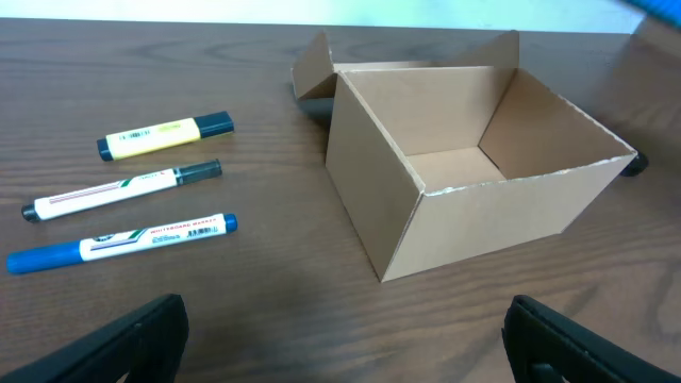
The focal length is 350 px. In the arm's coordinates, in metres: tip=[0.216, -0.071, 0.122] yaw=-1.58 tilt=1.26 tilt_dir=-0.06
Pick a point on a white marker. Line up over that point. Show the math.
White marker: at (48, 207)
Going straight down, the gripper lands: below the picture
Error right in the picture: about -0.195 m
Error up in the picture: about 0.121 m
Picture right, in the arm's axes = (cos(yaw), sin(yaw)) = (cos(-1.58), sin(-1.58)) = (-0.009, -1.000)
Picture up, in the arm's axes = (-sin(yaw), cos(yaw)) = (1.000, -0.009)
Move = error right * picture right + error up * picture up = -0.195 * (-0.009, -1.000) + 0.121 * (1.000, -0.009) = (0.123, 0.194) m
Target = tip + move = (0.216, -0.071) + (0.123, 0.194) = (0.339, 0.123) m
Distance to move = sqrt(0.123^2 + 0.194^2) = 0.230 m
Lined up already (within 0.02 m)? 0.230 >= 0.02, so no
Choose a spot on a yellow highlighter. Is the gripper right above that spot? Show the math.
Yellow highlighter: at (138, 142)
Going straight down, the gripper lands: below the picture
Error right in the picture: about -0.165 m
Error up in the picture: about 0.202 m
Picture right, in the arm's axes = (cos(yaw), sin(yaw)) = (cos(-1.58), sin(-1.58)) = (-0.009, -1.000)
Picture up, in the arm's axes = (-sin(yaw), cos(yaw)) = (1.000, -0.009)
Move = error right * picture right + error up * picture up = -0.165 * (-0.009, -1.000) + 0.202 * (1.000, -0.009) = (0.203, 0.163) m
Target = tip + move = (0.216, -0.071) + (0.203, 0.163) = (0.419, 0.092) m
Distance to move = sqrt(0.203^2 + 0.163^2) = 0.260 m
Lined up (within 0.02 m)? 0.260 >= 0.02, so no
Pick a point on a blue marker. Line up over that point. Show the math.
Blue marker: at (57, 255)
Going straight down, the gripper lands: below the picture
Error right in the picture: about -0.168 m
Error up in the picture: about 0.083 m
Picture right, in the arm's axes = (cos(yaw), sin(yaw)) = (cos(-1.58), sin(-1.58)) = (-0.009, -1.000)
Picture up, in the arm's axes = (-sin(yaw), cos(yaw)) = (1.000, -0.009)
Move = error right * picture right + error up * picture up = -0.168 * (-0.009, -1.000) + 0.083 * (1.000, -0.009) = (0.085, 0.167) m
Target = tip + move = (0.216, -0.071) + (0.085, 0.167) = (0.301, 0.096) m
Distance to move = sqrt(0.085^2 + 0.167^2) = 0.187 m
Lined up already (within 0.02 m)? 0.187 >= 0.02, so no
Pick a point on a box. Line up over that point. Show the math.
Box: at (471, 161)
Going straight down, the gripper lands: below the picture
Error right in the picture: about 0.163 m
Error up in the picture: about 0.253 m
Picture right, in the arm's axes = (cos(yaw), sin(yaw)) = (cos(-1.58), sin(-1.58)) = (-0.009, -1.000)
Picture up, in the arm's axes = (-sin(yaw), cos(yaw)) = (1.000, -0.009)
Move = error right * picture right + error up * picture up = 0.163 * (-0.009, -1.000) + 0.253 * (1.000, -0.009) = (0.252, -0.165) m
Target = tip + move = (0.216, -0.071) + (0.252, -0.165) = (0.468, -0.236) m
Distance to move = sqrt(0.252^2 + (-0.165)^2) = 0.301 m
Lined up already (within 0.02 m)? 0.301 >= 0.02, so no
